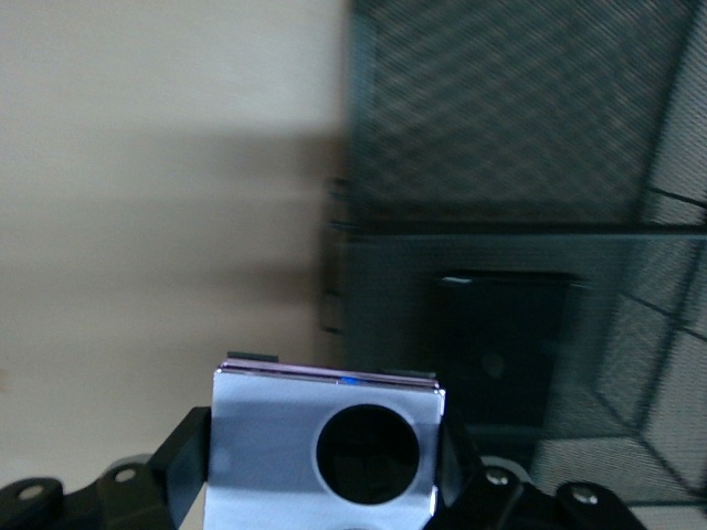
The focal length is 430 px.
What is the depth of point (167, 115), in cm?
28.9
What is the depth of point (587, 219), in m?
0.343
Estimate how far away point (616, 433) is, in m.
0.354
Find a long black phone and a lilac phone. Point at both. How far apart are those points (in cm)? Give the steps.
Long black phone: at (504, 342), depth: about 23.0 cm
Lilac phone: at (329, 451), depth: about 13.8 cm
Gap in the image plane: about 9.0 cm
Depth gap = 23.0 - 13.8 = 9.2 cm
Distance = sqrt(gap in the image plane^2 + depth gap^2) = sqrt(9.0^2 + 9.2^2) = 12.9 cm
